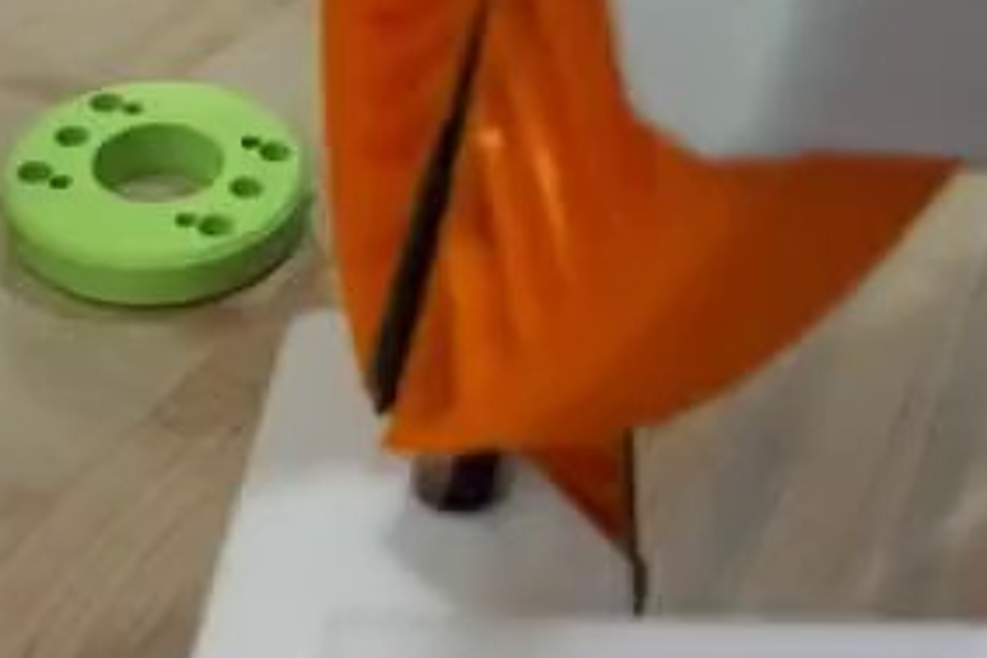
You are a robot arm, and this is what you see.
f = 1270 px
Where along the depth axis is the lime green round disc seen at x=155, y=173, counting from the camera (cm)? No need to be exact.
Its depth is about 41 centimeters.

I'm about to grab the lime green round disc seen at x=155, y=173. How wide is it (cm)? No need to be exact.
The lime green round disc seen at x=155, y=173: about 9 centimeters.

